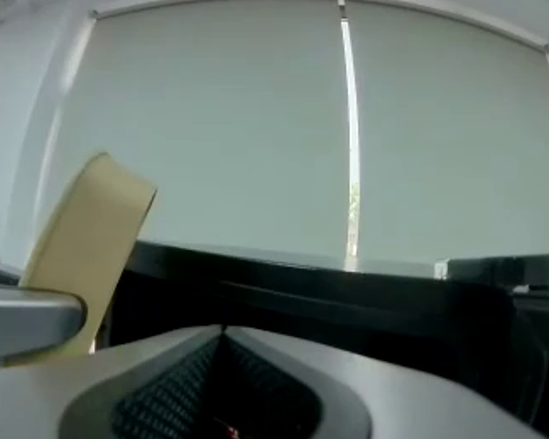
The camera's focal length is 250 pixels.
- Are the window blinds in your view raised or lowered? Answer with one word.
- Lowered
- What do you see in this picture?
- A tilted view from your wrist camera shows pale blinds covering a window with a bright gap between them, a dark surface below, a beige angled object on the left, and grey and black parts in the foreground.
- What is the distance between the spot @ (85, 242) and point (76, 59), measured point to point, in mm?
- about 1930 mm
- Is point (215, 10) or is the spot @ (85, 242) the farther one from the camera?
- point (215, 10)
